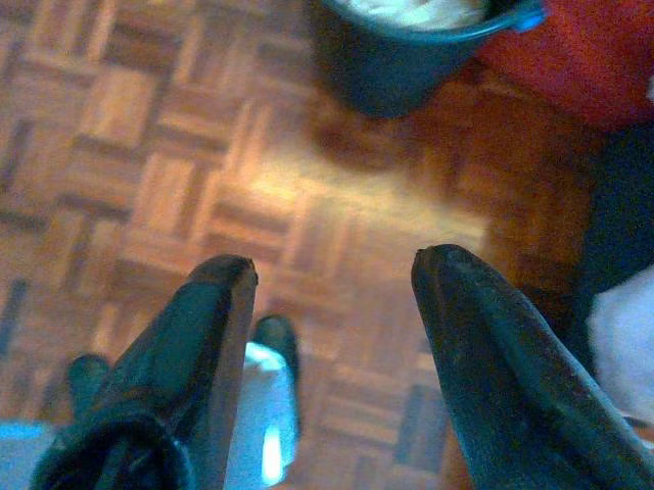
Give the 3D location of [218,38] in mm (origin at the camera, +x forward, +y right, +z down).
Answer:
(681, -176, -337)

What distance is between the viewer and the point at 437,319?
89 mm

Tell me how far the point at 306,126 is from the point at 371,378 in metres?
0.422

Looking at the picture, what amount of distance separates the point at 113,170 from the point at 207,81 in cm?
21.3

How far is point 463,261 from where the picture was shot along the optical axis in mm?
85

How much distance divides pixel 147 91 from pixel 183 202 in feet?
0.642

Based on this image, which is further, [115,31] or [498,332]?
[115,31]

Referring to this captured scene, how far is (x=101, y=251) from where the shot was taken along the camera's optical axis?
658 millimetres

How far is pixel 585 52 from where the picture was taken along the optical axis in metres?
0.525

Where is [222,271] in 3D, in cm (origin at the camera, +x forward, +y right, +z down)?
(8.4, -2.1, 0.6)

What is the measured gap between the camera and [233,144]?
672 mm

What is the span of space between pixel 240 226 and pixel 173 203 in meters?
0.115

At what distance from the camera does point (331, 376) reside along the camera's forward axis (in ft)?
2.144

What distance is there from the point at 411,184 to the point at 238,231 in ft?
0.953

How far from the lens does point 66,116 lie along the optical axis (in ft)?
2.205

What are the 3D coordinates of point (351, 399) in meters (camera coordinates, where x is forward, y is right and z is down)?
(0.653, 0.043, 0.254)

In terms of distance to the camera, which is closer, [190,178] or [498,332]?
[498,332]

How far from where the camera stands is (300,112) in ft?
2.214

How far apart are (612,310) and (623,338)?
3.6cm

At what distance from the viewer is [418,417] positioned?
2.142 ft

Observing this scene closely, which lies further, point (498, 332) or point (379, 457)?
point (379, 457)
